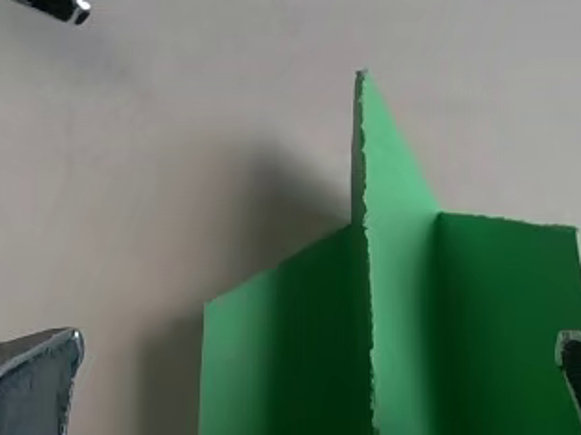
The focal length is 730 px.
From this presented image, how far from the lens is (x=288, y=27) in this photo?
24.9 centimetres

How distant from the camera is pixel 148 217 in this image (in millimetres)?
180

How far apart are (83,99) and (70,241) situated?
2.14 inches

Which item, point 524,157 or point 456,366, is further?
point 524,157

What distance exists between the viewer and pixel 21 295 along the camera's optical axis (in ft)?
0.52

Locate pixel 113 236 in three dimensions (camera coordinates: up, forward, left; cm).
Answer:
(-0.5, 17.3, 4.2)

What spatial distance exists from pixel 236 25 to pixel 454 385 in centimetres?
15.0

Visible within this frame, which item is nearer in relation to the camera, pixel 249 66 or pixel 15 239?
pixel 15 239

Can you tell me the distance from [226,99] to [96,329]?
0.293ft

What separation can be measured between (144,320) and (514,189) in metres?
0.11

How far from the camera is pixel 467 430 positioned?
13.5 cm

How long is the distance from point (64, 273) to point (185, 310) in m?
0.03

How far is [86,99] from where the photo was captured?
0.21 metres

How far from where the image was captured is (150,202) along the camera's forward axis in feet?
0.60

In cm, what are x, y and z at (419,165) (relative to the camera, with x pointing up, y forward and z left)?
(1.4, 20.7, -3.6)

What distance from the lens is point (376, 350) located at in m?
0.13

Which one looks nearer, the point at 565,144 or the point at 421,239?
the point at 421,239

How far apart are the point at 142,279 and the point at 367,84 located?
0.07m

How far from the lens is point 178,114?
0.688 feet

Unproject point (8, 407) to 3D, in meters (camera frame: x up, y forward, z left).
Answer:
(-0.020, 0.074, 0.029)

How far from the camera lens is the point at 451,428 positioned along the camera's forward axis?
0.14 meters
